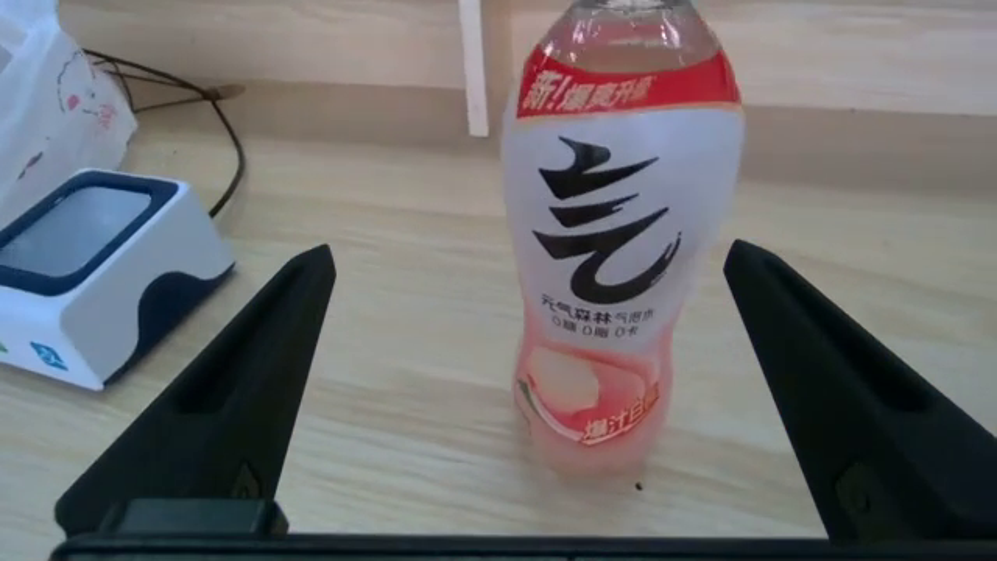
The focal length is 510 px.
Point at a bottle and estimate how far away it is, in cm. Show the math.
Position in the image: (614, 267)
Endpoints: (513, 236), (712, 236)
Size in pixels = 712 - 513 = 199 px
True size ≈ 5.3 cm
Depth = focal length · true size / size in pixels = 510 · 5.3 / 199 = 13.6 cm
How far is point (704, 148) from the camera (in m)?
0.112
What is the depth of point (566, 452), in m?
0.207
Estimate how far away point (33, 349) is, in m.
0.270
